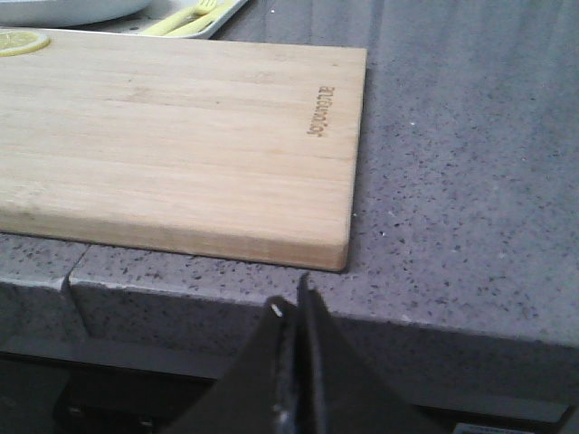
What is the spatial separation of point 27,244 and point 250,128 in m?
0.124

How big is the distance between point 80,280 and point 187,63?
207 millimetres

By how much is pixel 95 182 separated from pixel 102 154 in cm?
2.6

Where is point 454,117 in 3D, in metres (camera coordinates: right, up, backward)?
(0.113, 0.060, -0.301)

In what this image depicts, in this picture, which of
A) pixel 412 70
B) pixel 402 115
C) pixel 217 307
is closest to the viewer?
pixel 217 307

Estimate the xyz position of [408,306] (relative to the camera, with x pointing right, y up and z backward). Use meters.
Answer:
(0.047, -0.038, -0.171)

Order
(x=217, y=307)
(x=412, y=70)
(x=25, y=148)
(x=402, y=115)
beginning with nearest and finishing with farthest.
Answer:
(x=217, y=307)
(x=25, y=148)
(x=402, y=115)
(x=412, y=70)

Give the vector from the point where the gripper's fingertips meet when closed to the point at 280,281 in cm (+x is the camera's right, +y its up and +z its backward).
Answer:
(-0.5, 0.2, -6.2)

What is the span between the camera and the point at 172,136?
0.804 feet

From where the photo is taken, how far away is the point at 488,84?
346mm

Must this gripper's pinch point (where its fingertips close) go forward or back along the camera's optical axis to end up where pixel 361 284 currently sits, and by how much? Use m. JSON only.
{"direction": "forward", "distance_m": 0.062}

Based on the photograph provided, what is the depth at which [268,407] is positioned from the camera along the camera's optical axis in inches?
2.66

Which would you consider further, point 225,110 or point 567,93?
point 567,93

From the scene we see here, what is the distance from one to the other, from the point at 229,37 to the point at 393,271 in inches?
13.16

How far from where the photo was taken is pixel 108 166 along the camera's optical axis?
22.0cm

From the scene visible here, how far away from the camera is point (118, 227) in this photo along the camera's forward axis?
0.189 meters

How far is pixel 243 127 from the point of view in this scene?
0.829 feet

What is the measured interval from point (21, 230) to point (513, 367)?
20.9 cm

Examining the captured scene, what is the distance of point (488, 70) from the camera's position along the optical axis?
37.1 cm

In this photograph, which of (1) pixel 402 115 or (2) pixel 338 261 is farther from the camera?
(1) pixel 402 115

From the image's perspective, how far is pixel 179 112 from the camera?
0.268 meters

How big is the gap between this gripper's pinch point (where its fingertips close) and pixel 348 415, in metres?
0.052

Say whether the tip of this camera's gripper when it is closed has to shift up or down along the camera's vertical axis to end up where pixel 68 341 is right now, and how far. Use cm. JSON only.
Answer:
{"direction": "down", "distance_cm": 2.6}

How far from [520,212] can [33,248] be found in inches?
8.82

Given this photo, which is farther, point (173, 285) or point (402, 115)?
point (402, 115)

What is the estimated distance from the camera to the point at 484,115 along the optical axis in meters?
0.302

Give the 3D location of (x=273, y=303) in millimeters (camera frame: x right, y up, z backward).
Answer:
(-3, -23, -106)
